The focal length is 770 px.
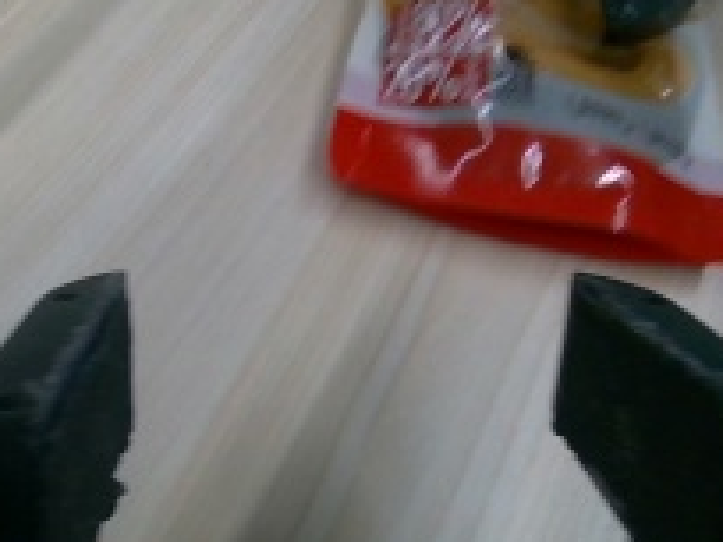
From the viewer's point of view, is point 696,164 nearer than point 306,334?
No

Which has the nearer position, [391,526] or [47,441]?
[47,441]

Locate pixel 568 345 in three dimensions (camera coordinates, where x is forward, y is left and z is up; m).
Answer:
(0.101, -0.026, -0.010)

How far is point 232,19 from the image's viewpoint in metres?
0.18

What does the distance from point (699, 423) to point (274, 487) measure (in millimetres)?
82

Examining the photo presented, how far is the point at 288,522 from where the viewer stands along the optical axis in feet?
0.45

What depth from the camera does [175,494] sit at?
0.13m

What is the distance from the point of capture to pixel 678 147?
183 millimetres

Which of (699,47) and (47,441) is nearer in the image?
(47,441)

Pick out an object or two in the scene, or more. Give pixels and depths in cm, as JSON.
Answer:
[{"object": "packet", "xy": [522, 86], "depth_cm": 17.2}]

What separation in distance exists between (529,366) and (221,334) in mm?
63

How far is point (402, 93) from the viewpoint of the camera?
0.565ft

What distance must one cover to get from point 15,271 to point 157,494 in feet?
0.17

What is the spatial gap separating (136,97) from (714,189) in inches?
5.19

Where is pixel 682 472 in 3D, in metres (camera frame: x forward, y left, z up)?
(0.079, -0.031, -0.020)

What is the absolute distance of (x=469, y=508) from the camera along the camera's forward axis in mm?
145

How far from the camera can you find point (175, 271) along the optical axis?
0.15 m

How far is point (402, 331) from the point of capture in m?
0.16
